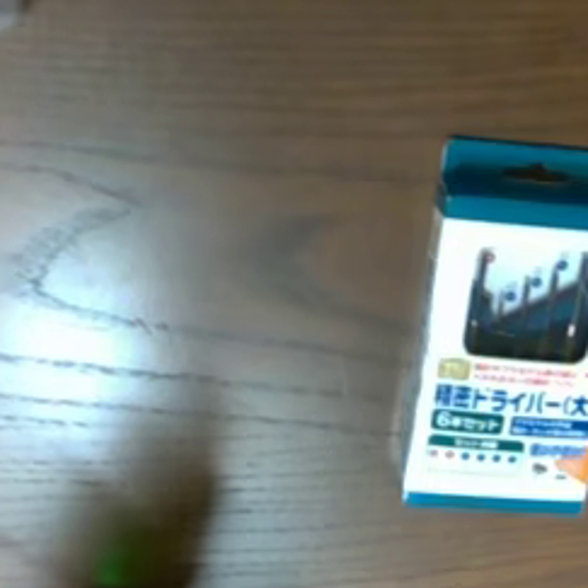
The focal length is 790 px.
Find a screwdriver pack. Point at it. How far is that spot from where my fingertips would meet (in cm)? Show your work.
Where the fingertips would meet: at (320, 517), depth ~ 9.5 cm
Screwdriver pack: at (540, 231), depth ~ 28.4 cm
Forward = object depth - fingertip depth = 28.4 - 9.5 = 18.9 cm
Right of the fingertips ~ 7.9 cm
Down from the fingertips ~ -3.4 cm
Distance = sqrt(forward**2 + right**2 + down**2) = sqrt(18.9**2 + 7.9**2 + (-3.4)**2) = 20.8 cm
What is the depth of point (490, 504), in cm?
31.9
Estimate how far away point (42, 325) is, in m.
0.31
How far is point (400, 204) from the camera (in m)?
0.30
